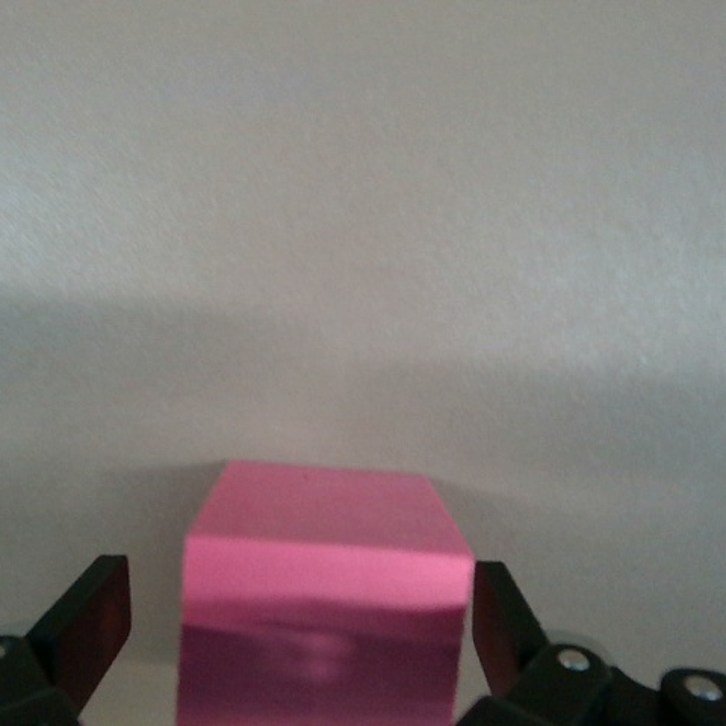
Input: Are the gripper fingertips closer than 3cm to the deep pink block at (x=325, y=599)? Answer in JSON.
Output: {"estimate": false}
